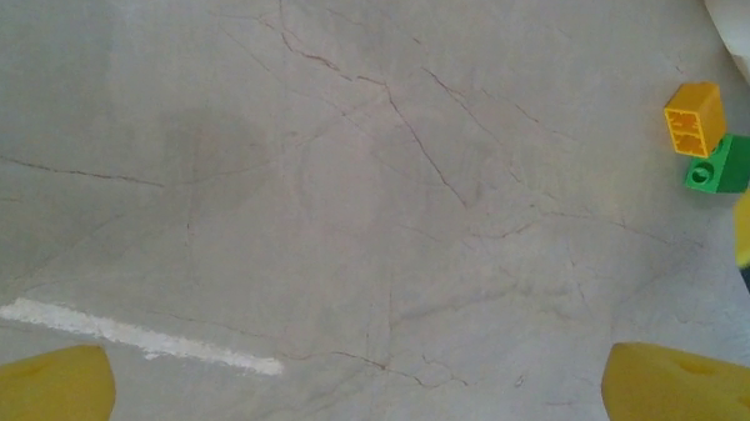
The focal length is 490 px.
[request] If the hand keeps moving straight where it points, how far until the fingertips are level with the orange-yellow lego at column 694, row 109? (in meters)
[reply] Roughly 0.152 meters.
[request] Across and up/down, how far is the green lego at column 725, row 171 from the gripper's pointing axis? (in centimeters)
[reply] 19.6 centimeters to the right / 3.3 centimeters down.
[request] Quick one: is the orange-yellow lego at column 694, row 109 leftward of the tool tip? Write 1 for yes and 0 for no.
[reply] 0
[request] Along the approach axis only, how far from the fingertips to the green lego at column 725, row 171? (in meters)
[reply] Roughly 0.164 meters.
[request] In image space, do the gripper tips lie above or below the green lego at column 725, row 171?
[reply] Below.
